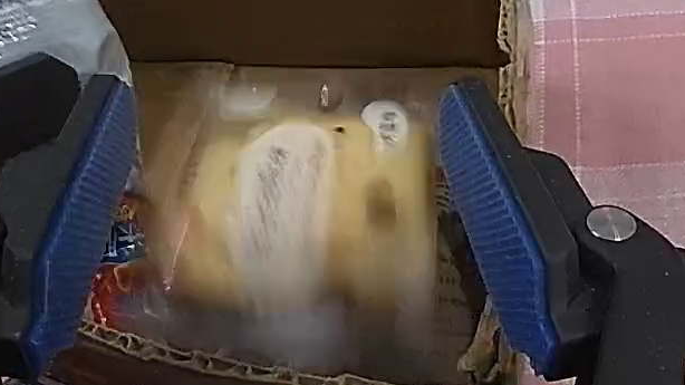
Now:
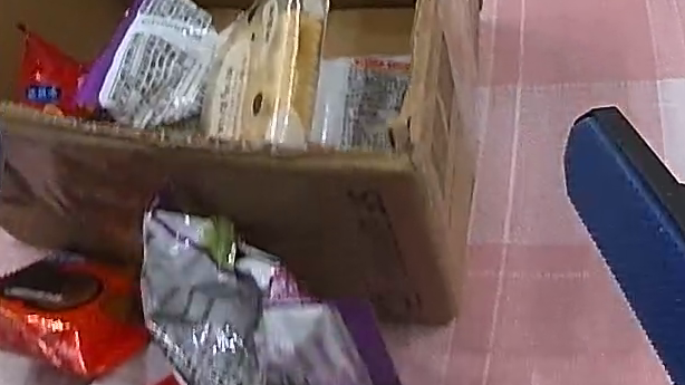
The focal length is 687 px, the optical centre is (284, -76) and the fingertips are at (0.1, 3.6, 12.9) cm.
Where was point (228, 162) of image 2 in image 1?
[230, 378]
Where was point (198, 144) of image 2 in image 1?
[185, 362]
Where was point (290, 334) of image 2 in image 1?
out of view
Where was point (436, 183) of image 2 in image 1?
out of view
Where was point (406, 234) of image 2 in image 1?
out of view
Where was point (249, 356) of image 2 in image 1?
out of view
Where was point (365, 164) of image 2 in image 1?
out of view
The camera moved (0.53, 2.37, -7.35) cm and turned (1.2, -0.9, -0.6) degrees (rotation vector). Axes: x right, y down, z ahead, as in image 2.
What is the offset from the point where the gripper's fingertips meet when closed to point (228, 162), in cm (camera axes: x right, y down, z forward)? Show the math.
Match in image 1: (230, 378)
Lens distortion: too large to triangulate
Estimated depth ~ 17.7 cm
Right of the camera ~ -1.5 cm
Down from the camera ~ 6.4 cm
Offset = (right, down, depth) - fingertips = (-1.5, 6.4, 17.7) - (0.1, 3.6, 12.9) = (-1.6, 2.8, 4.8) cm
Between the fingers? no
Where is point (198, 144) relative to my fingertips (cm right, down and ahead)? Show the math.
Match in image 1: (185, 362)
Lens distortion: too large to triangulate
Estimated depth ~ 18.0 cm
Right of the camera ~ -2.4 cm
Down from the camera ~ 6.0 cm
Offset = (right, down, depth) - fingertips = (-2.4, 6.0, 18.0) - (0.1, 3.6, 12.9) = (-2.5, 2.4, 5.1) cm
Between the fingers? no
